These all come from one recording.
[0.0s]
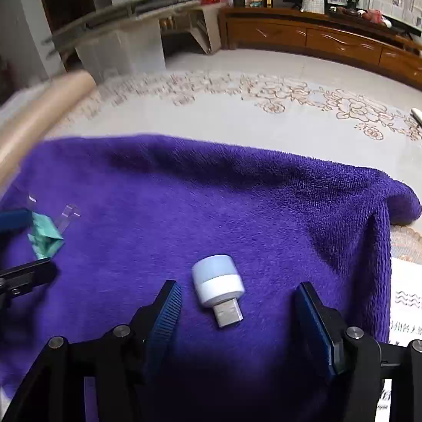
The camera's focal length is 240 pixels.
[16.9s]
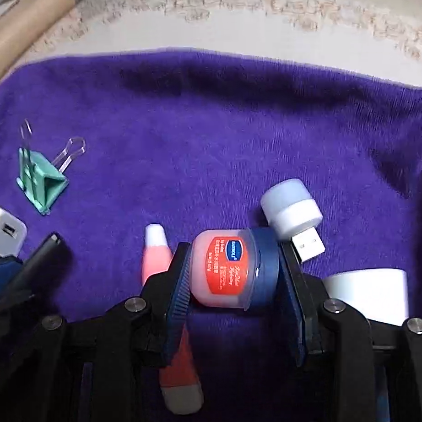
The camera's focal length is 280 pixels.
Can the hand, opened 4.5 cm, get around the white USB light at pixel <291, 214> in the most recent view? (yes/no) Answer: Yes
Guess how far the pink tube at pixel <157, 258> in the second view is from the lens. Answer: 12.0 cm
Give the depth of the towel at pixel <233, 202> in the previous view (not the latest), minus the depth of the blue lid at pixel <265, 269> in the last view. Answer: 5.3 cm
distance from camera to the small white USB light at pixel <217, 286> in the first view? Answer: 10.9 cm
